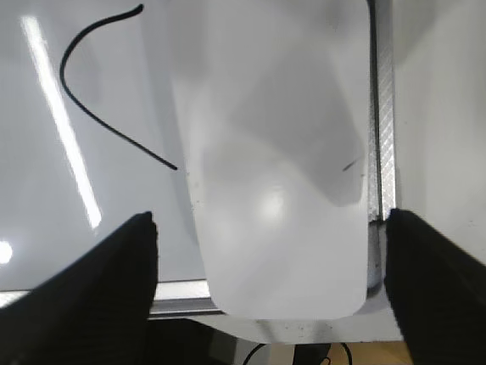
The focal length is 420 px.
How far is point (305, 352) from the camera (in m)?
0.241
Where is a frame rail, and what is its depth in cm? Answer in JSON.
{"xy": [383, 132], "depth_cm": 16.0}
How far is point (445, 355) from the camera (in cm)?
8.3
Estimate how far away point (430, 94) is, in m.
0.162
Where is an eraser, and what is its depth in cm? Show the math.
Pixel: (271, 132)
Opposite edges: (183, 144), (367, 142)
Size in pixels = √((367 - 183)² + (144 - 142)²) = 184 px
True size ≈ 5.9 cm
Distance = focal length · true size / size in pixels = 420 · 5.9 / 184 = 13.5 cm
